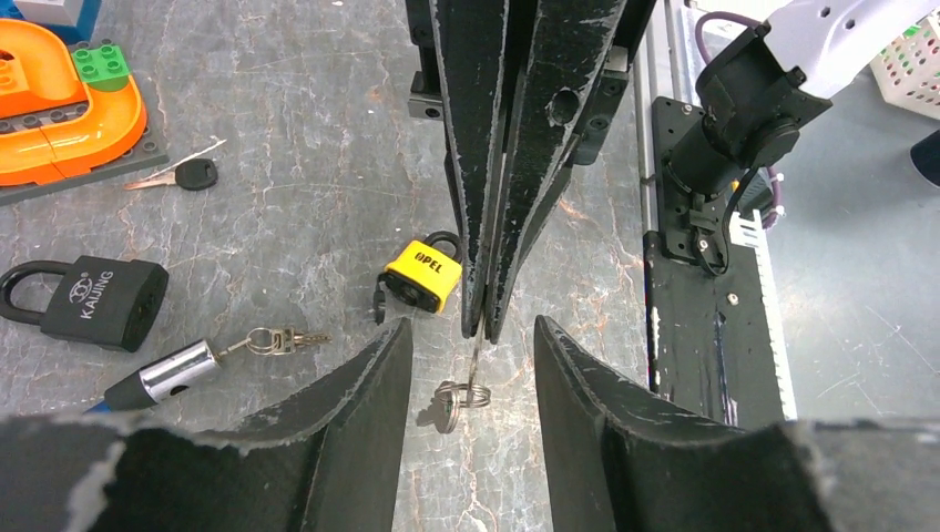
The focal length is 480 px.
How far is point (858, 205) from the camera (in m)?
0.527
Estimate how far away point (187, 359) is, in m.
0.287
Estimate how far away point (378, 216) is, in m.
0.387
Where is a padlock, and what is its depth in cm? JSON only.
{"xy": [102, 309], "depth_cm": 28.6}
